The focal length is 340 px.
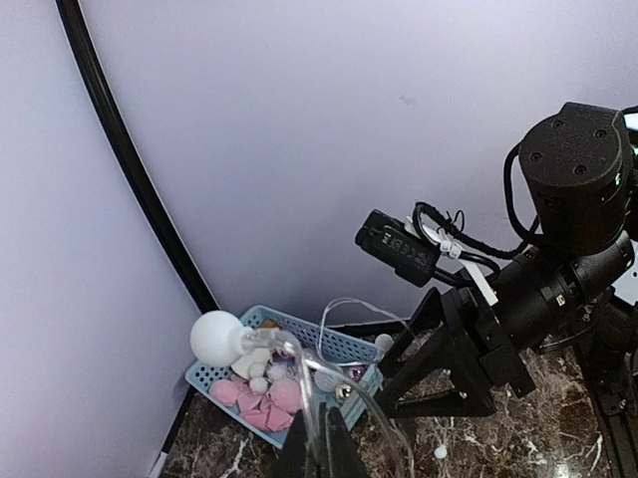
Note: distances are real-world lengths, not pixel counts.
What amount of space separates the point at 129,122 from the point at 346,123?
402 mm

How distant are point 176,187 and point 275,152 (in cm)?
21.7

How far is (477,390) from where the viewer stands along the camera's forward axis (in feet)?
0.57

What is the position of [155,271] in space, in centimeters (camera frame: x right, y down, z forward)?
(-31.0, 6.2, 63.3)

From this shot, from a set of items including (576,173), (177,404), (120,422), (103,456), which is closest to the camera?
(576,173)

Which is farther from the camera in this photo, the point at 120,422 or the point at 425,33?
the point at 120,422

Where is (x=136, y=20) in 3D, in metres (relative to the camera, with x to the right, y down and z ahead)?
(-0.294, -0.370, 0.442)

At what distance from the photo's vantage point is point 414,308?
67.1cm

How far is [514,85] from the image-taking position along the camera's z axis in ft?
1.32

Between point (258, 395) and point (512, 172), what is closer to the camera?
point (512, 172)

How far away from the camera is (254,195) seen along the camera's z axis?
596mm

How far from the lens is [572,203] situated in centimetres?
12.5

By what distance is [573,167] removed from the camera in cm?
12.3

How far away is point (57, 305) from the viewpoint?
40.6cm

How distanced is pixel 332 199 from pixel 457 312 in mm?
398

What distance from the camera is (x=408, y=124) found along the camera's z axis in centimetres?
47.5

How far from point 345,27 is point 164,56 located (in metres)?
0.30

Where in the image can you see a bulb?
(213, 337)
